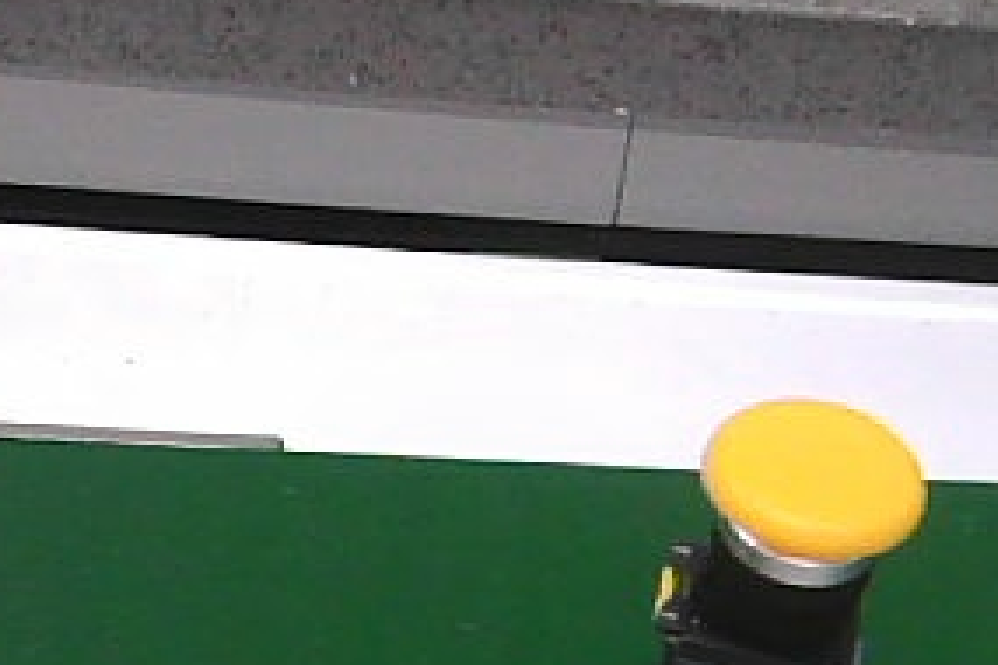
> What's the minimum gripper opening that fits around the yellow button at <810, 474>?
3.7 centimeters.
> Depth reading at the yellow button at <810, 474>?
29.4 centimeters.
